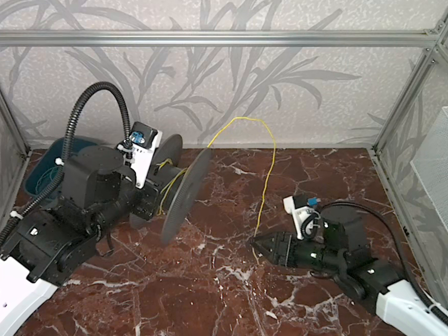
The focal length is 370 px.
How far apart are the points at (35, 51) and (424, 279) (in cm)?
117.9
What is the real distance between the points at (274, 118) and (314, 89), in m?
0.149
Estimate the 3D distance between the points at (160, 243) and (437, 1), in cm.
92.0
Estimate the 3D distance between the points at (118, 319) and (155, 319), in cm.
8.6
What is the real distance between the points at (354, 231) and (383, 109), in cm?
72.5
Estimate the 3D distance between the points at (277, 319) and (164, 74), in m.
0.717
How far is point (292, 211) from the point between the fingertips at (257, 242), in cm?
10.8
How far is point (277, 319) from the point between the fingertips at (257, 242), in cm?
22.1
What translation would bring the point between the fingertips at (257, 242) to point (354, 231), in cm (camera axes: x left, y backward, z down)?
-12.3, 19.0, -4.9
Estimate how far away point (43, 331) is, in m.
0.863
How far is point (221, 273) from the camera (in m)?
0.959
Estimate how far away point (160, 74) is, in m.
1.074
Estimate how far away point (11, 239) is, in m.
0.440
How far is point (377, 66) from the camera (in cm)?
105.8
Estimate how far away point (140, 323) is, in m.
0.875
